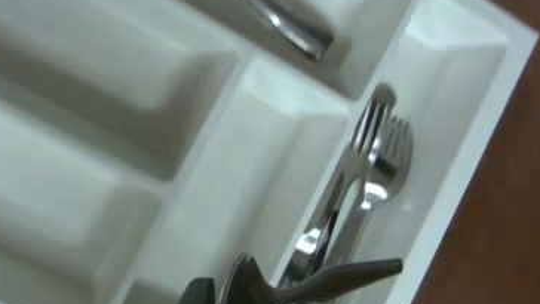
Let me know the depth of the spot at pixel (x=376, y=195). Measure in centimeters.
roughly 37.3 centimeters
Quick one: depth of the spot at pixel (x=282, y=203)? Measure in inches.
roughly 13.3 inches
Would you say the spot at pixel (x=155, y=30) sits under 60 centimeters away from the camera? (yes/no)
yes
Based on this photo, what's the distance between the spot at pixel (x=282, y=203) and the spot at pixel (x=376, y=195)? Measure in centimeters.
roughly 7.8 centimeters
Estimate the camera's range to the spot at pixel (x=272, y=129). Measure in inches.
roughly 14.0 inches
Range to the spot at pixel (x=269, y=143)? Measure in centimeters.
roughly 35.5 centimeters
